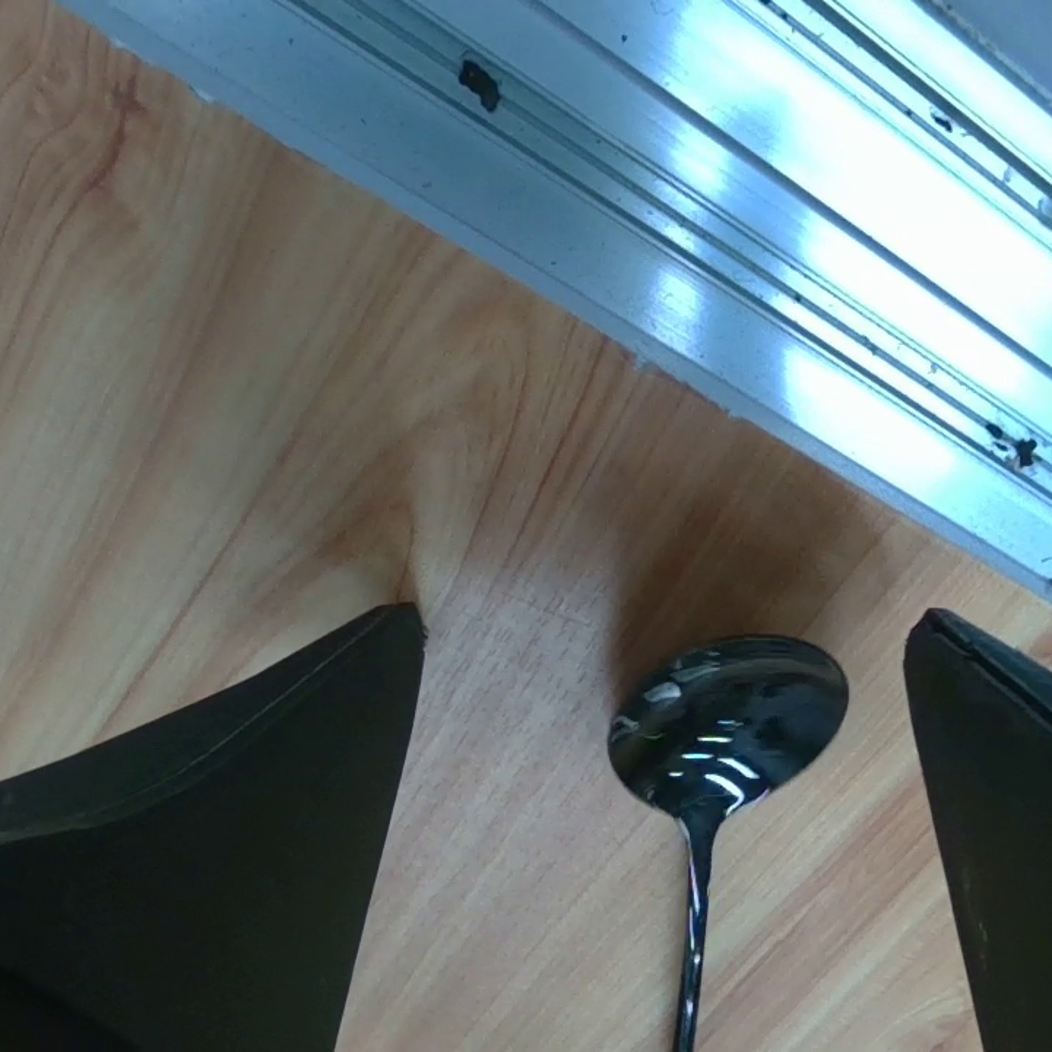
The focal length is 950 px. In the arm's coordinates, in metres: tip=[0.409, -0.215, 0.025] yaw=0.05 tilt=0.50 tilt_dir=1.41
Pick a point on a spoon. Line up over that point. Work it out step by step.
Spoon: at (728, 721)
Going straight down, the gripper lands at: (652, 608)
Gap right in the picture ≈ 0.012 m
Gap up in the picture ≈ -0.019 m
Picture right, in the arm's axes = (cos(yaw), sin(yaw)) = (cos(0.05), sin(0.05)) = (0.999, 0.050)
Picture up, in the arm's axes = (-sin(yaw), cos(yaw)) = (-0.050, 0.999)
Move = gap right · picture right + gap up · picture up = 0.012 · (0.999, 0.050) + (-0.019) · (-0.050, 0.999) = (0.013, -0.018) m
Target = tip + move = (0.409, -0.215) + (0.013, -0.018) = (0.422, -0.233) m
Distance to move = √(0.013² + (-0.018)²) = 0.022 m
Lined up before the move (within 0.02 m)? 0.022 ≥ 0.02, so no
